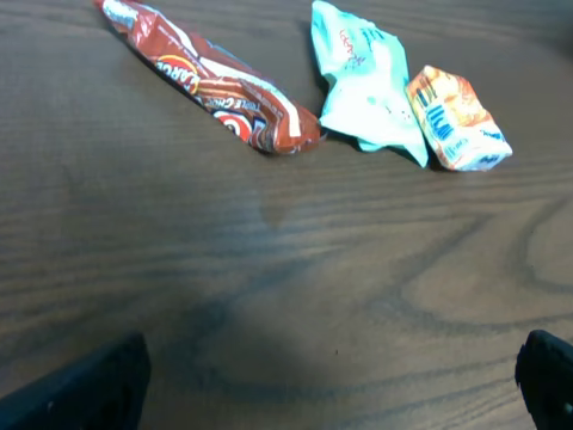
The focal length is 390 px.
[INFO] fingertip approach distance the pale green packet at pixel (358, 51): 220 millimeters
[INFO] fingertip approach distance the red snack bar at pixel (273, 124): 148 millimeters
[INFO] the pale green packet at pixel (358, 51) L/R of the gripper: right
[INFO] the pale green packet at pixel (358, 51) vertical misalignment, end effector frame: up: 56 millimeters
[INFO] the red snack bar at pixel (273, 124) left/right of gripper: left
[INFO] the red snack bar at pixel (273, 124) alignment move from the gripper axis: left: 31 millimeters, then up: 22 millimeters
